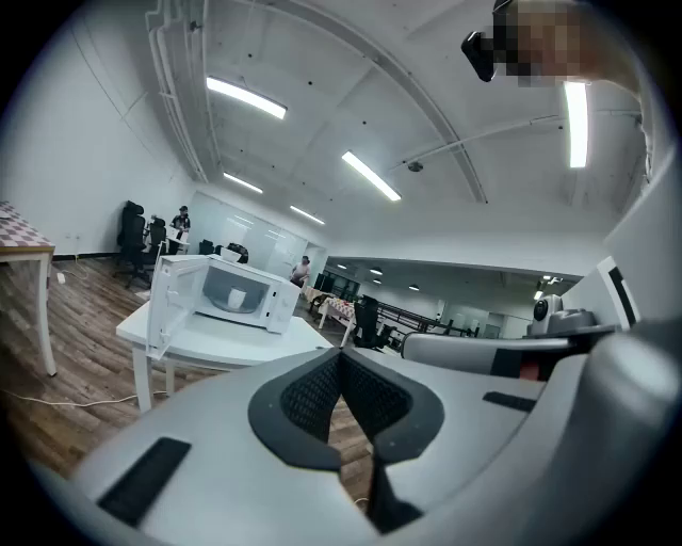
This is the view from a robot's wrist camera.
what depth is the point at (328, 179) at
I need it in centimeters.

About 417.8 cm

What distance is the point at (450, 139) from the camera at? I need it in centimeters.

About 161.4 cm

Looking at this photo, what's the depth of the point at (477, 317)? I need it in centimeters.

About 436.4 cm

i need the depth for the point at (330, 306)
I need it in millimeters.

About 3708 mm

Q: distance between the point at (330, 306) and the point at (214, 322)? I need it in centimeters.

About 322.4 cm

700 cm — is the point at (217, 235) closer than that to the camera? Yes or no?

Yes

